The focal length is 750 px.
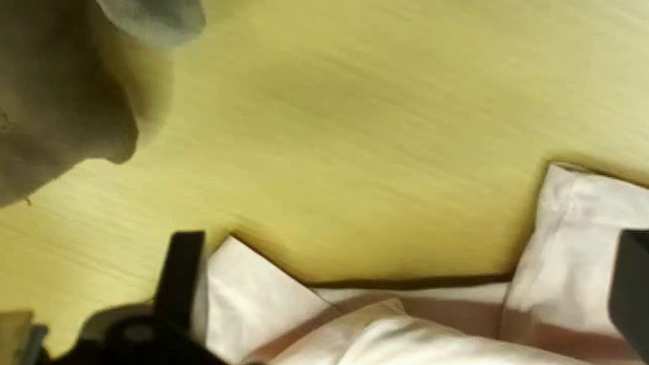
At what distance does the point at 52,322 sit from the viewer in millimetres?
363

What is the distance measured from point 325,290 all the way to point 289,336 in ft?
0.088

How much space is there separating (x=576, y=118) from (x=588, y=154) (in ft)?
0.058

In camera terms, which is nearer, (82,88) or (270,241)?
(82,88)

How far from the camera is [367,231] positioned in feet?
1.119

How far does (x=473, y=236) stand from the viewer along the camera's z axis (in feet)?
1.127

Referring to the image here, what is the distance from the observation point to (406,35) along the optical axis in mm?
305

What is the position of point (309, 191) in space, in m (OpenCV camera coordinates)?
(-0.007, 0.004, 0.332)

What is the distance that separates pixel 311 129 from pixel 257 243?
0.061 meters

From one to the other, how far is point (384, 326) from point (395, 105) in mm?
94

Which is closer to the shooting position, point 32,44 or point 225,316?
point 32,44

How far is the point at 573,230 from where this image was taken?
32.4 cm

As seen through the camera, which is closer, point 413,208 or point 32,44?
point 32,44

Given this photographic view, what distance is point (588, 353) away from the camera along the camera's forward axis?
329 millimetres

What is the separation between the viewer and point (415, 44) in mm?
307

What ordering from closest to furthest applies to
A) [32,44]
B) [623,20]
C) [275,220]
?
[32,44], [623,20], [275,220]

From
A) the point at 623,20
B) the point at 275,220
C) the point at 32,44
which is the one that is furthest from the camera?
the point at 275,220

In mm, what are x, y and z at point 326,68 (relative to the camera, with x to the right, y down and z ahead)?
(0, -47, 310)

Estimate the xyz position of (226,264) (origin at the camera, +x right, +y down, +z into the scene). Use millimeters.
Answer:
(-44, 37, 331)

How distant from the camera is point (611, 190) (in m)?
0.320

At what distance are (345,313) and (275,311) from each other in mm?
33

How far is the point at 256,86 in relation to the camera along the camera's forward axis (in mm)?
313

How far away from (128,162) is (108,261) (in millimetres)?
54
